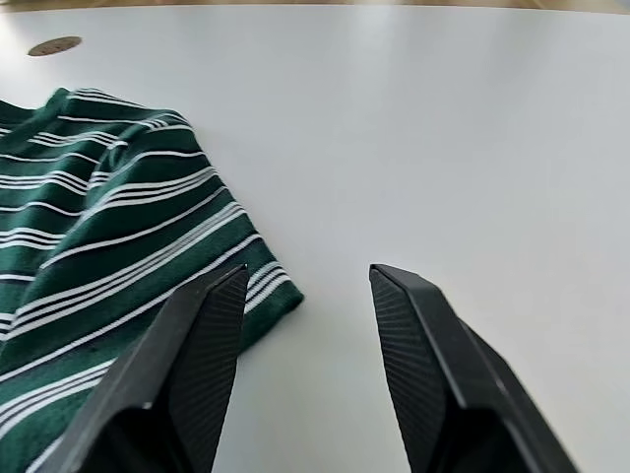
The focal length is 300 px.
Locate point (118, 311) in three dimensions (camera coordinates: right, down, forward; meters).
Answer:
(-0.074, 0.022, 0.114)

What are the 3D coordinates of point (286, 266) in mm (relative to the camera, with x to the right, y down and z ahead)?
(-12, 5, 127)

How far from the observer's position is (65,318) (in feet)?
0.353

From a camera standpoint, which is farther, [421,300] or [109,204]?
[109,204]

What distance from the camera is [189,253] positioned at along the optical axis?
5.16 inches

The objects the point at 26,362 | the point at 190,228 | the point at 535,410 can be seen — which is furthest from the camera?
the point at 190,228

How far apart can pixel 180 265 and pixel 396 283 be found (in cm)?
9.3

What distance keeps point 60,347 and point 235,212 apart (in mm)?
83

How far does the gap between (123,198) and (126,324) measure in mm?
56

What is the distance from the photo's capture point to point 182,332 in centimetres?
6.0

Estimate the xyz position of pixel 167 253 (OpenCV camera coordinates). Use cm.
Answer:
(-6.3, 0.0, 12.9)

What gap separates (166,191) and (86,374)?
0.082 metres

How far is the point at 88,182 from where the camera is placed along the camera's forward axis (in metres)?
0.153

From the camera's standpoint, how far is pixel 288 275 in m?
0.125

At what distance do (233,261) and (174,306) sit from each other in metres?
0.060

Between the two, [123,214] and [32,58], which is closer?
[123,214]

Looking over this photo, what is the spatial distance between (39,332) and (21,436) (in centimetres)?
3.3

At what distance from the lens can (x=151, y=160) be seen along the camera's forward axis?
0.146 metres

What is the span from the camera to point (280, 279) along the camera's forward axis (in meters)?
0.120

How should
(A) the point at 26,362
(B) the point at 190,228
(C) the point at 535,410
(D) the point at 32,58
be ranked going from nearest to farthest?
1. (C) the point at 535,410
2. (A) the point at 26,362
3. (B) the point at 190,228
4. (D) the point at 32,58

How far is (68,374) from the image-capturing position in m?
0.099

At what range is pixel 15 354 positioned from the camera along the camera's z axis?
99 millimetres
